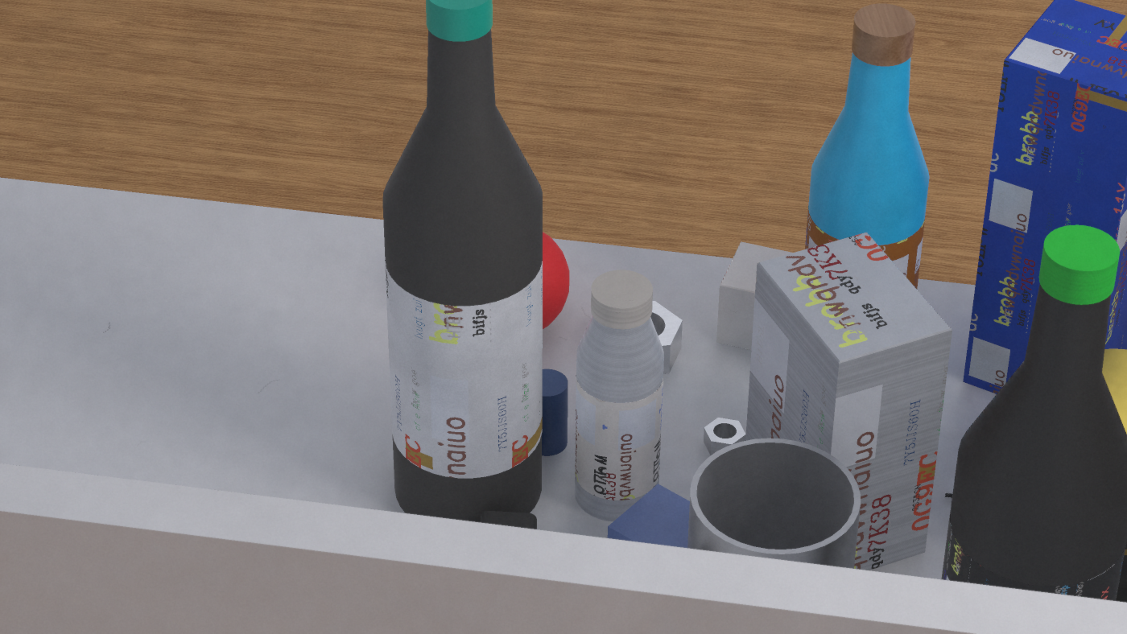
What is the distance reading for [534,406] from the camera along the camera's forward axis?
1.39 meters

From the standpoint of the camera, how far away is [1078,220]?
4.641ft

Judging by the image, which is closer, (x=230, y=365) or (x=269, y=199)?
(x=230, y=365)

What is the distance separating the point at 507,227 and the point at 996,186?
27.6 cm

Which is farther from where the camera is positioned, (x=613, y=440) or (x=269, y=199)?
(x=269, y=199)

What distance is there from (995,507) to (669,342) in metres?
0.37

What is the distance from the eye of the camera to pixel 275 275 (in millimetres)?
1584

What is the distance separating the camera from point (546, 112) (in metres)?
2.83

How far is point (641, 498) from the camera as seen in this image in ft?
4.54

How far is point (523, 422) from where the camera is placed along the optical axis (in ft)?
4.56

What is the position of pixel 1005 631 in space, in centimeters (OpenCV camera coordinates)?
(12.4, 8.9, 79.0)

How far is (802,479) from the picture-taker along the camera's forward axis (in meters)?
1.32

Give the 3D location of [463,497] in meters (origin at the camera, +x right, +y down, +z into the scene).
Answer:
(-0.050, 0.090, 1.403)

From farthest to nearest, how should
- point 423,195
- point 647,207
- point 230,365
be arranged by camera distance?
point 647,207, point 230,365, point 423,195

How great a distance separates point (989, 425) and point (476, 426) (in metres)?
0.30

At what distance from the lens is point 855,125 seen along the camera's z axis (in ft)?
4.58

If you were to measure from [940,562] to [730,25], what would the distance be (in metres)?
1.61
